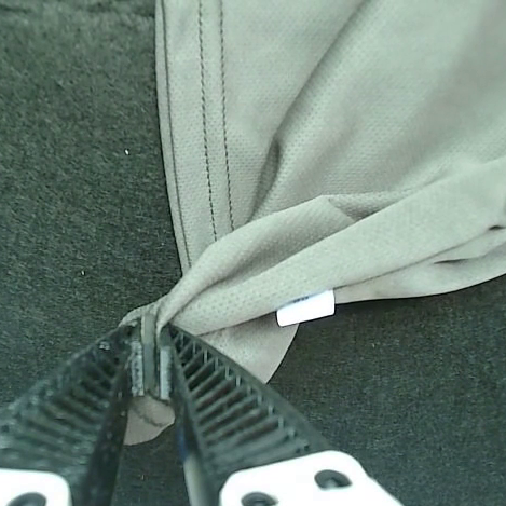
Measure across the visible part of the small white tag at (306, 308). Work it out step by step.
True span ≈ 1.8 cm
Edges: (276, 316), (334, 301)
Span in the image = sqrt((334 - 276)^2 + (316 - 301)^2) = 60 px
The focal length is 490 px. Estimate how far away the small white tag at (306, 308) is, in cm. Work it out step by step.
Depth = focal length * true span / span in the image = 490 * 1.8 / 60 = 14.7 cm
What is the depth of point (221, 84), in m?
0.15
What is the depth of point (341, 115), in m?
0.15
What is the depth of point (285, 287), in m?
0.14
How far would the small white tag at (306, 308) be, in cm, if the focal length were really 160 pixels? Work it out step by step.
Depth = focal length * true span / span in the image = 160 * 1.8 / 60 = 4.8 cm
